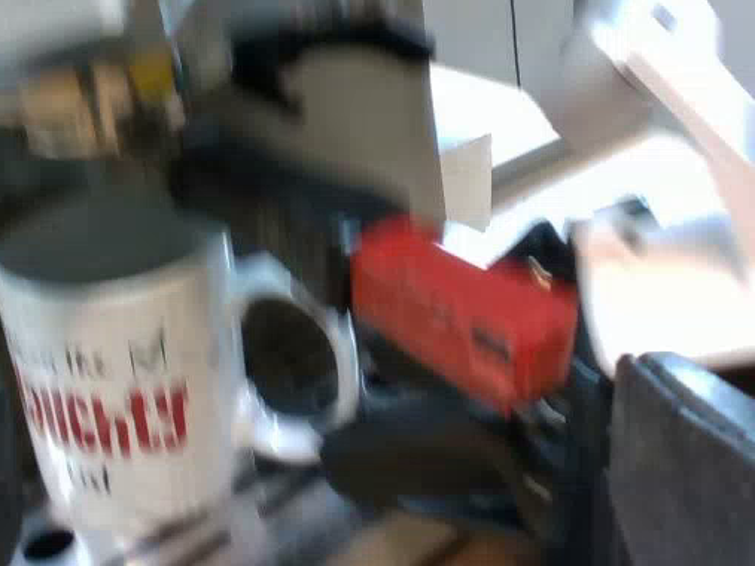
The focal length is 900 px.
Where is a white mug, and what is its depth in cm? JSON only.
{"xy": [124, 297], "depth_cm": 27.5}
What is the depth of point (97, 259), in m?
0.288
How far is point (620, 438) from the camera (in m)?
0.116
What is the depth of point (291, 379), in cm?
37.8
